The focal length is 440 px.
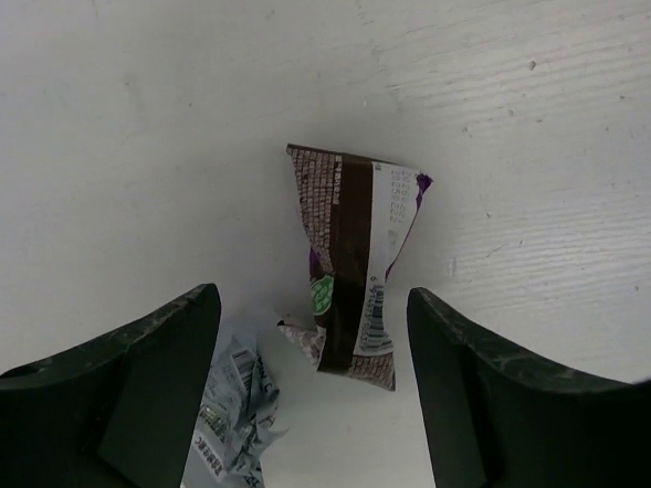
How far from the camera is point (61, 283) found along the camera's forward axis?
9.20 inches

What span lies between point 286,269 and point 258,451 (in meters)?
0.09

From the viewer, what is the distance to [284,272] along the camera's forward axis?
0.685 feet

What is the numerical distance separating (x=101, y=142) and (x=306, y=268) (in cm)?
11.7

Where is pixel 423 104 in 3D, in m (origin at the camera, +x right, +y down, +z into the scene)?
(0.041, -0.058, 0.180)

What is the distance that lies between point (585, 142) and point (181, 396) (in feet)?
0.57

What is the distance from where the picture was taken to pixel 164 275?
221 mm

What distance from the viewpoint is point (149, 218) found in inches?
8.45

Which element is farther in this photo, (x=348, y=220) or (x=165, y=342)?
(x=348, y=220)

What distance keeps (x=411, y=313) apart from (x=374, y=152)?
79 mm

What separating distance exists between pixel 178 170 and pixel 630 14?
7.68 inches

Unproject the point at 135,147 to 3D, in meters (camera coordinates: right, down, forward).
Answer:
(-0.091, -0.046, 0.207)

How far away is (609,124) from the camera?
16.9 centimetres

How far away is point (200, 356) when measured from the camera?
5.06 inches

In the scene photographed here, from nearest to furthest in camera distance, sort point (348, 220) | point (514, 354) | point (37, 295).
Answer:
point (514, 354) → point (348, 220) → point (37, 295)

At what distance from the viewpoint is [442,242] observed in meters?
0.19

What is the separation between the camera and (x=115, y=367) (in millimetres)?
80

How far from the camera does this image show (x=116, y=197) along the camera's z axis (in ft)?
0.71

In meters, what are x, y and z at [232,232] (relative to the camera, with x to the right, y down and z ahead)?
(-0.044, -0.006, 0.209)

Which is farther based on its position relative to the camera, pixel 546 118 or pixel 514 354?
pixel 546 118

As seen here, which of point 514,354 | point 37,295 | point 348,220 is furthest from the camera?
point 37,295

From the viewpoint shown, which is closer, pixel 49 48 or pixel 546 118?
pixel 546 118

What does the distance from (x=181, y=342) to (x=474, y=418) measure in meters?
0.07
